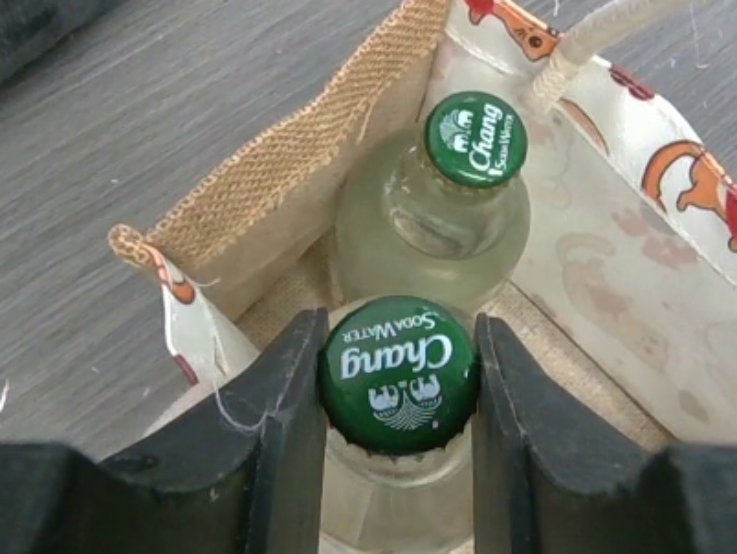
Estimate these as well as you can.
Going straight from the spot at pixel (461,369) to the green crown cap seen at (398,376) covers 0.010 meters.
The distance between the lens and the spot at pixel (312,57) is 0.368 meters.
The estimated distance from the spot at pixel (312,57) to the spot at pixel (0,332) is 0.196 meters.
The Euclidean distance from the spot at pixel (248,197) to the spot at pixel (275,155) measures 0.015 meters.
